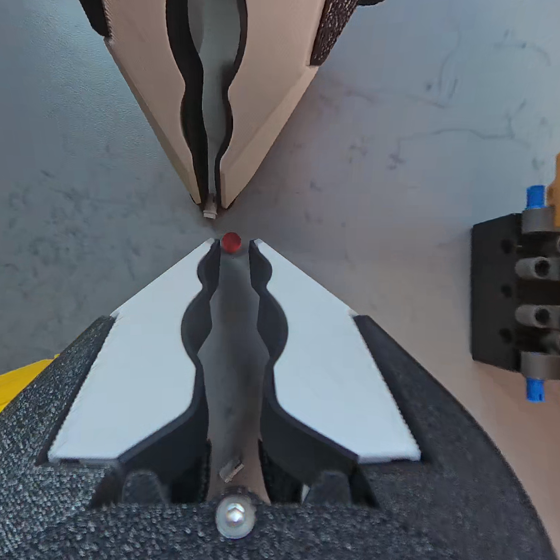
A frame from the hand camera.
Query: How far does the camera sit from the surface at (131,211)? No need to be exact.
Result: 15 cm
Query: is the surface at (402,270) further away than 40 cm from cam
Result: nope
Query: The surface at (552,298) or the surface at (386,411): which one is farther away from the camera?
Result: the surface at (552,298)
Query: How far do you reckon the surface at (386,411) is from the surface at (402,270)? No need to be exact.
Result: 10 cm
